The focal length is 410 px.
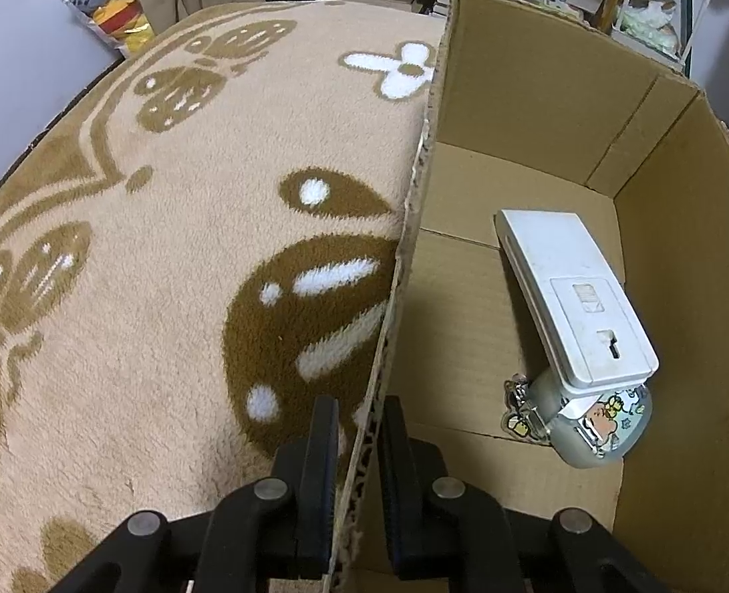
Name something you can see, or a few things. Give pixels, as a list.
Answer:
- cardboard box (408, 240)

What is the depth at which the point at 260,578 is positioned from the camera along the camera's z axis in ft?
0.182

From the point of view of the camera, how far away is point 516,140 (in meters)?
0.222

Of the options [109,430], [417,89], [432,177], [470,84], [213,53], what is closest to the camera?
[109,430]

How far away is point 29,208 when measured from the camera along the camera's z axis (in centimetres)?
24.3

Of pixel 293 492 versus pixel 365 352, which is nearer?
pixel 293 492

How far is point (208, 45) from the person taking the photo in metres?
0.335

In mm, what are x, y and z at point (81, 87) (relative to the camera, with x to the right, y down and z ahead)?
(-780, -587, 837)

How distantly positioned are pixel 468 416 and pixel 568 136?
16.7cm

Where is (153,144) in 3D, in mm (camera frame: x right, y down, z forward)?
(-154, -112, 260)

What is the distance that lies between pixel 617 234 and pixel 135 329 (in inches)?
11.27

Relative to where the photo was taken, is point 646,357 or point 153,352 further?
point 153,352

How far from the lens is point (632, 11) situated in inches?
24.25

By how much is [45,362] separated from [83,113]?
25.6 centimetres

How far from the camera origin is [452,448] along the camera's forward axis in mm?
170

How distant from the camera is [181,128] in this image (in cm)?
26.6

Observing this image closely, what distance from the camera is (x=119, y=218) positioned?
226 mm

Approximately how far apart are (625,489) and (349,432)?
14.0 centimetres
